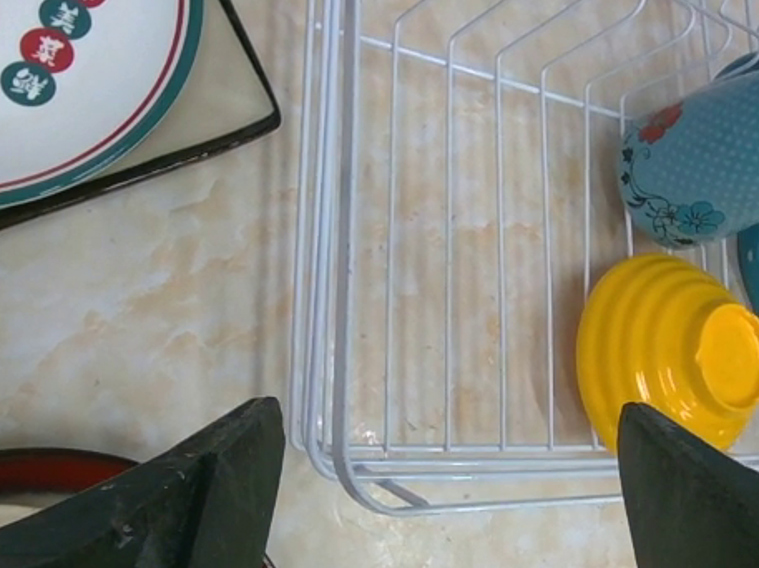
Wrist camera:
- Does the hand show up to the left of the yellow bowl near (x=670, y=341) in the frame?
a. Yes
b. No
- a
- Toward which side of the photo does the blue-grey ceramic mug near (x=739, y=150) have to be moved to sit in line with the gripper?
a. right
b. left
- b
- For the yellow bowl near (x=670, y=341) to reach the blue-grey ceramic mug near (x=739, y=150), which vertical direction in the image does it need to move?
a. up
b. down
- a
